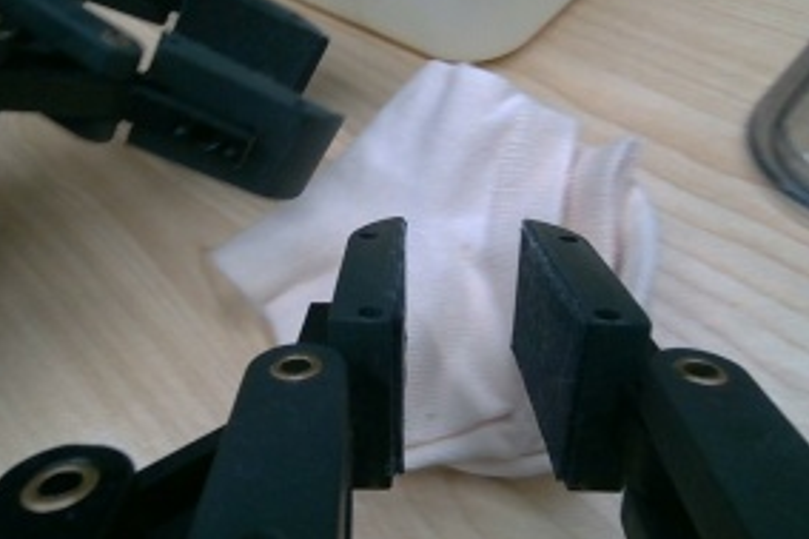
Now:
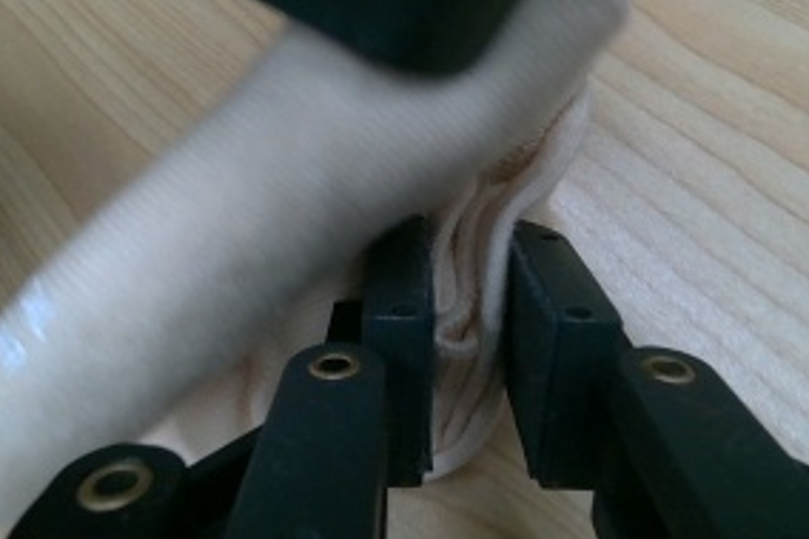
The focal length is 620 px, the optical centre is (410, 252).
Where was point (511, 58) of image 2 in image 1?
moved
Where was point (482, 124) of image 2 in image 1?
moved
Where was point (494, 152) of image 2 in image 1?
moved
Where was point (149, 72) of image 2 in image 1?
hidden
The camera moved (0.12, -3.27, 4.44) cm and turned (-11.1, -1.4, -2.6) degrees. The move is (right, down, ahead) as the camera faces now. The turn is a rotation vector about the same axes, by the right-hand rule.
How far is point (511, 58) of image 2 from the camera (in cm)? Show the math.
In image 1: it moved, so can't triangulate
Depth by eye: about 6.1 cm
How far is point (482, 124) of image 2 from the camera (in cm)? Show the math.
In image 1: it moved, so can't triangulate
Depth by eye: about 6.5 cm
